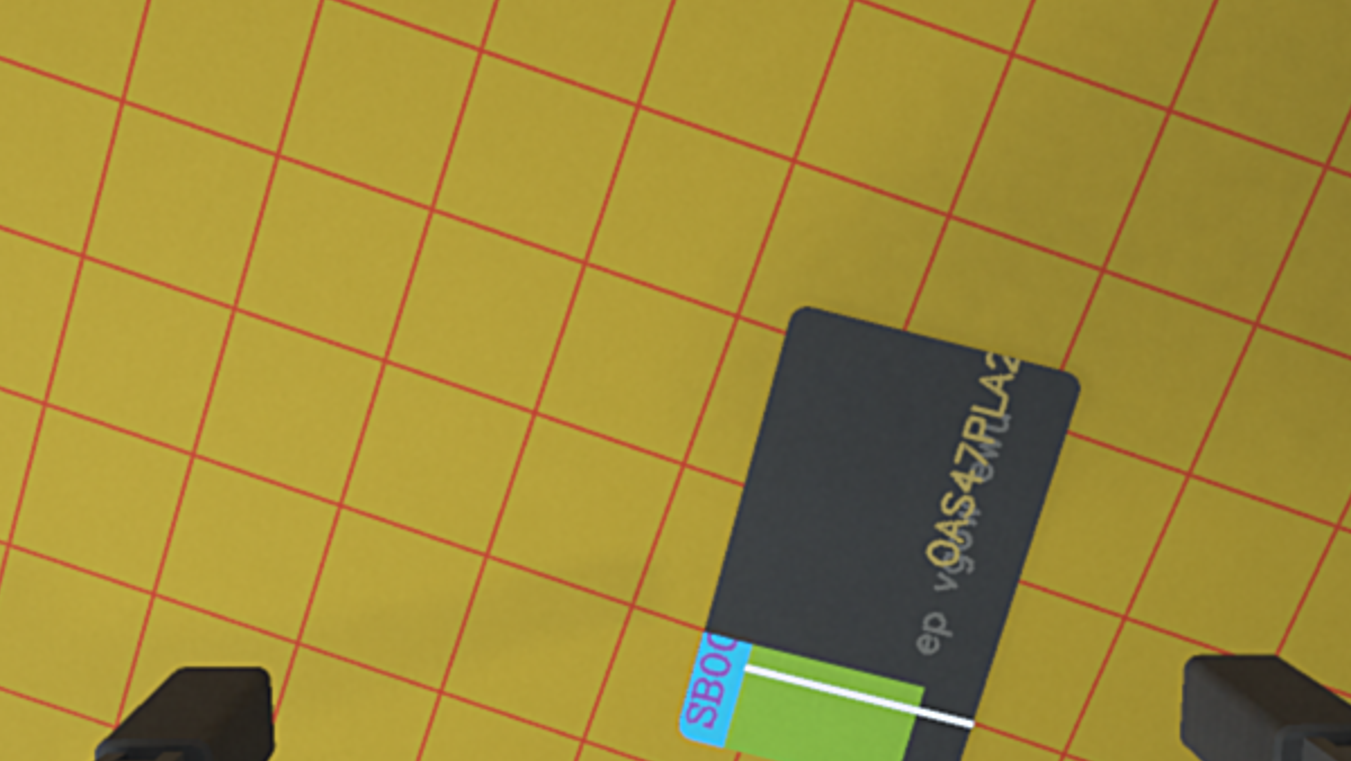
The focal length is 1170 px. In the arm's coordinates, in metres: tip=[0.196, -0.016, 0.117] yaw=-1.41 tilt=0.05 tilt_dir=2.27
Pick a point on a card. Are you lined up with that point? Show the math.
Card: pixel (877, 552)
Going straight down, the gripper lands at: (709, 501)
Gap right in the picture ≈ 0.032 m
Gap up in the picture ≈ -0.010 m
Picture right, in the arm's axes = (cos(yaw), sin(yaw)) = (cos(-1.41), sin(-1.41)) = (0.160, -0.987)
Picture up, in the arm's axes = (-sin(yaw), cos(yaw)) = (0.987, 0.160)
Move = gap right × picture right + gap up × picture up = 0.032 × (0.160, -0.987) + (-0.010) × (0.987, 0.160) = (-0.005, -0.033) m
New position = tip + move = (0.196, -0.016) + (-0.005, -0.033) = (0.191, -0.049) m
Length of the move = √((-0.005)² + (-0.033)²) = 0.033 m
Lined up (within 0.02 m)? 0.033 ≥ 0.02, so no
